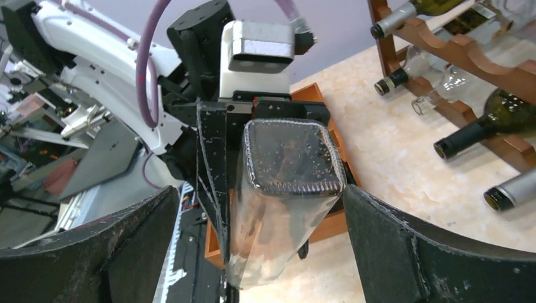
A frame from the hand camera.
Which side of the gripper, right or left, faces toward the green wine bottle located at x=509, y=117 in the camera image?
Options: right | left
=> right
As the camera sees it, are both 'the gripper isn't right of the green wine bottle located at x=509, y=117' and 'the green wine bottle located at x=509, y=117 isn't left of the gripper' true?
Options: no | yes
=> yes
